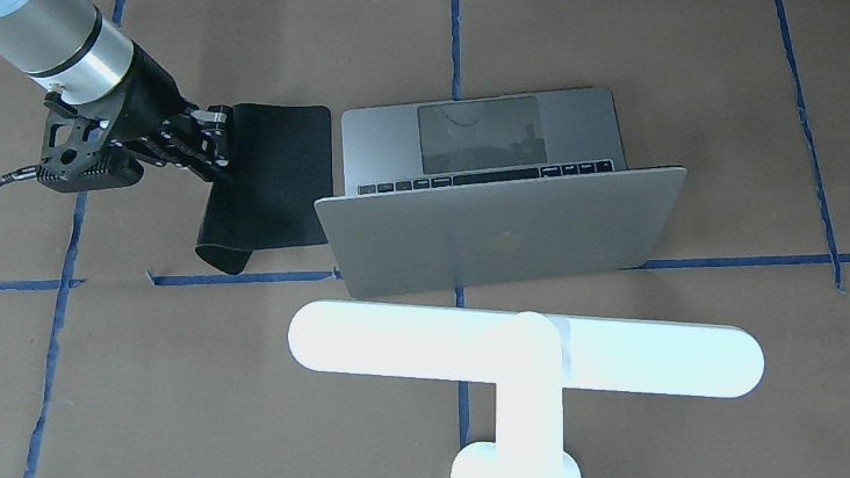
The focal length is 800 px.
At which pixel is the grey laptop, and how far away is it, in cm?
(527, 189), 65.5 cm
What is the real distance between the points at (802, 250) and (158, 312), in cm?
67.4
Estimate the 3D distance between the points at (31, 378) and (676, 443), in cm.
62.7
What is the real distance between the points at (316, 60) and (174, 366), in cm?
36.6
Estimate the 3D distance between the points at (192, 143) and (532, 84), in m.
0.377
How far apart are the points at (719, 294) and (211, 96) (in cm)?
60.1
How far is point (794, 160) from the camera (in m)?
0.910
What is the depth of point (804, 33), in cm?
97.5
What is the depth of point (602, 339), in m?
0.467
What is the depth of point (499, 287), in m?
0.829
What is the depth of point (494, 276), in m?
0.828
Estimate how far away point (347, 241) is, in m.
0.692
